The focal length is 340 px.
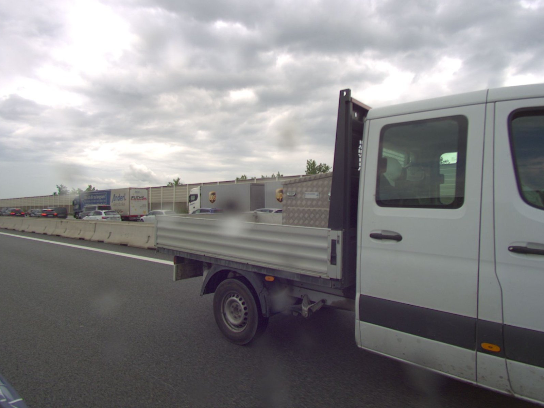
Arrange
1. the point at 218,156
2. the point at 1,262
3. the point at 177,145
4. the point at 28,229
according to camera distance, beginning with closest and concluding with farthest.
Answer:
the point at 218,156 < the point at 177,145 < the point at 1,262 < the point at 28,229

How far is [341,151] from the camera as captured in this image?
455 centimetres

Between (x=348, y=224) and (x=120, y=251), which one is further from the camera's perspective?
(x=120, y=251)

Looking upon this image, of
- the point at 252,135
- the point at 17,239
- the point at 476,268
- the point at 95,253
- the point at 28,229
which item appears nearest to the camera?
the point at 476,268

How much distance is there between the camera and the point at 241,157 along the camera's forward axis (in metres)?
3.70

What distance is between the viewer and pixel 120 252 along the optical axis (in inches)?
448

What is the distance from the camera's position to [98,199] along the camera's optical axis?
43929 mm

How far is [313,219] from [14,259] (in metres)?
10.6

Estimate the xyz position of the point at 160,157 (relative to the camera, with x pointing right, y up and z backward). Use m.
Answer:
(-1.45, 0.59, -4.36)

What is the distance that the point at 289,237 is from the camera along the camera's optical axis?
318 centimetres

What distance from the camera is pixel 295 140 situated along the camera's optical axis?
10.9ft

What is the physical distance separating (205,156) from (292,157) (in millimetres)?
1270

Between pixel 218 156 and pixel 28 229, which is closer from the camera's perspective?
pixel 218 156

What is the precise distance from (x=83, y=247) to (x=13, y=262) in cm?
351

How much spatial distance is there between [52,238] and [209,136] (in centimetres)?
1705

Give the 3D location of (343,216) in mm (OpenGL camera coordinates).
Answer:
(599, -102, -2876)

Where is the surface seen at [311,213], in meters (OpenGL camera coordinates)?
(0.34, -0.08, -2.91)

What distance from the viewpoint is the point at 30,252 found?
11.3m

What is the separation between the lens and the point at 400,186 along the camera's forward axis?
2.60 m

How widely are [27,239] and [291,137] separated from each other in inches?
734

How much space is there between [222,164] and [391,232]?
1.99 metres

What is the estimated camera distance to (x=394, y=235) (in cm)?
264
